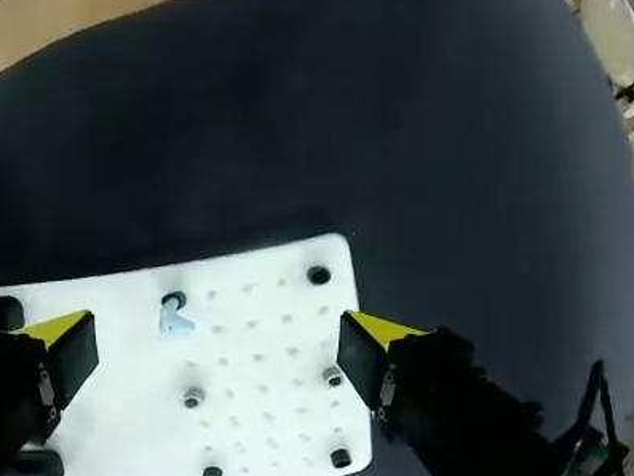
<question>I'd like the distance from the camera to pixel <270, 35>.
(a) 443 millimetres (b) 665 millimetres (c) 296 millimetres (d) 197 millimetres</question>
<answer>(d)</answer>
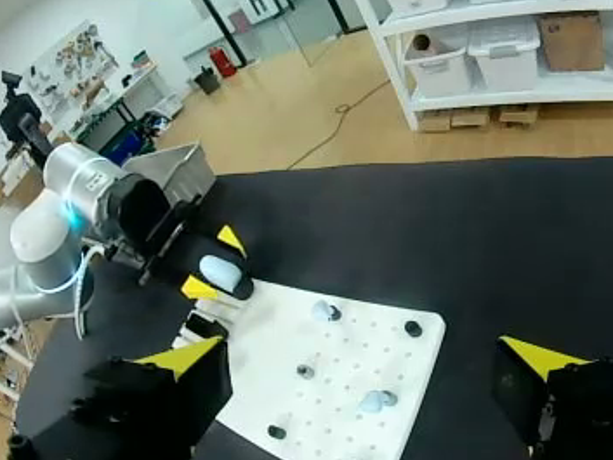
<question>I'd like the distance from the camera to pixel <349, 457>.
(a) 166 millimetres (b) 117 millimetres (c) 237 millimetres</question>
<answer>(c)</answer>
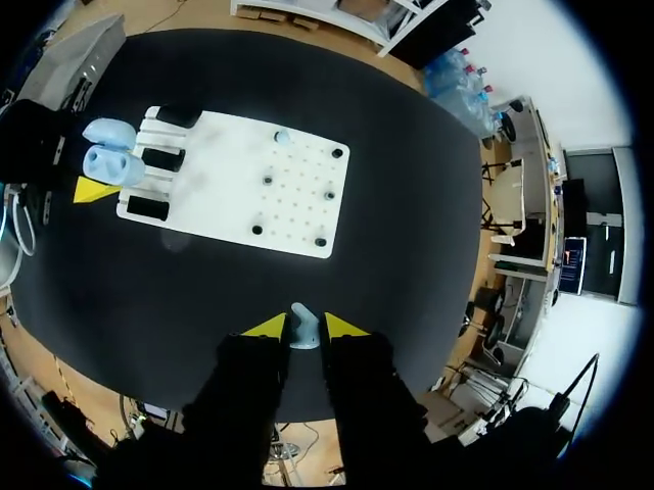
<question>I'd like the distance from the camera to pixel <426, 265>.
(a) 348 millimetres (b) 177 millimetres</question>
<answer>(a)</answer>
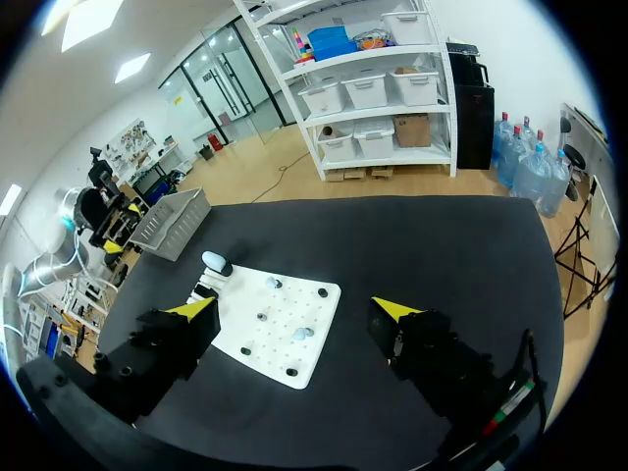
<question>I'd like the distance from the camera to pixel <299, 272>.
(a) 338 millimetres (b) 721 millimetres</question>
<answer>(a)</answer>
